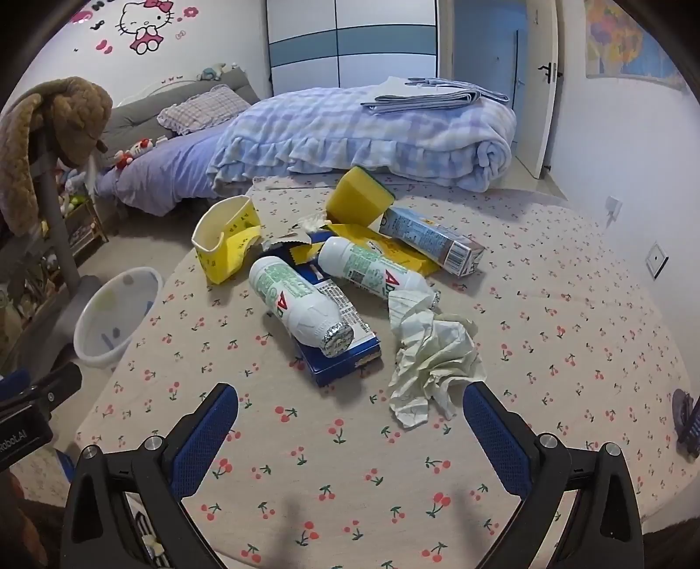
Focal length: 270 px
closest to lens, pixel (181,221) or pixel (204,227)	pixel (204,227)
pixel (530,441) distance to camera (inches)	2.5
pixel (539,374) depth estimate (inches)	7.7
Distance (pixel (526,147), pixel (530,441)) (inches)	102.8
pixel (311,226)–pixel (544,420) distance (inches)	12.6
